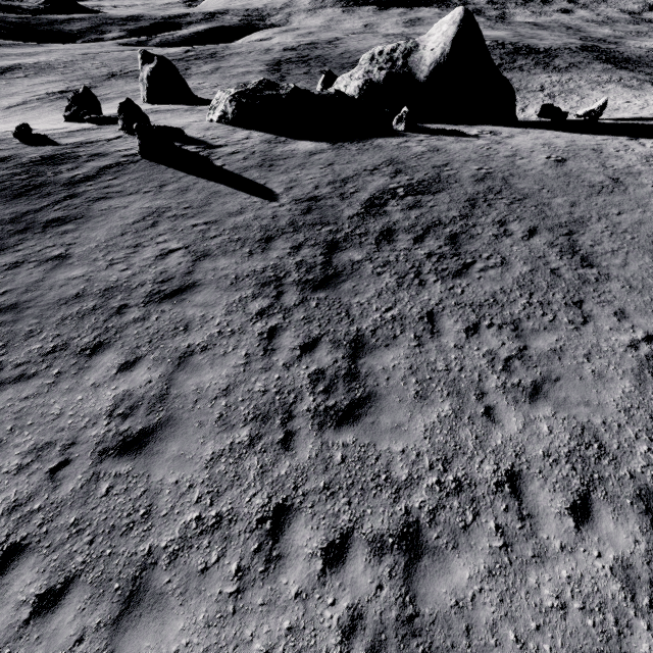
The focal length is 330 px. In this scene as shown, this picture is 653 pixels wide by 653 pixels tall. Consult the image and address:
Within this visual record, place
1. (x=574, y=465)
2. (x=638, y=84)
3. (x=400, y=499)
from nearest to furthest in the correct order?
1. (x=400, y=499)
2. (x=574, y=465)
3. (x=638, y=84)

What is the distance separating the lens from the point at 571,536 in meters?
5.18

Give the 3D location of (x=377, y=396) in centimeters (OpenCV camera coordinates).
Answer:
(107, 149, 694)

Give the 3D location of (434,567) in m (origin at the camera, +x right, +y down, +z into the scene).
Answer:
(1.62, 3.63, 4.91)

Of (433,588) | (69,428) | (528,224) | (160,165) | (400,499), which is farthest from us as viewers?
(160,165)

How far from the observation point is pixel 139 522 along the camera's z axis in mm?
5324

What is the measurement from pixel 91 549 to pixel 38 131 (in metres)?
23.5

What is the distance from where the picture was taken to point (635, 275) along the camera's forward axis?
9.68m

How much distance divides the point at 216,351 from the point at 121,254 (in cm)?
526

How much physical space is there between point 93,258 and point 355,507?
400 inches

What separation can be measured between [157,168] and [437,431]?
15.2 meters

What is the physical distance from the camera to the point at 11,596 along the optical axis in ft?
15.4

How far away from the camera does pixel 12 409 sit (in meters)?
6.66

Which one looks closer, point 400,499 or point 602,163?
point 400,499

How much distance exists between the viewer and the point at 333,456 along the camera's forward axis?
6059 millimetres

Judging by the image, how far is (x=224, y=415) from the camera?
21.7ft

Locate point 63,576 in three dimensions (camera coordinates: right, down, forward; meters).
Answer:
(-3.89, 3.71, 4.84)

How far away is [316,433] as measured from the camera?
251 inches

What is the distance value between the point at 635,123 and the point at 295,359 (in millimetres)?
31627

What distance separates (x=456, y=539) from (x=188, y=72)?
66.4 m

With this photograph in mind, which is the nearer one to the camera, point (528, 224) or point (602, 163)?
point (528, 224)

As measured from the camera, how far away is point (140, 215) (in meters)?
11.6

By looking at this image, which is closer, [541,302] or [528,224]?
[541,302]
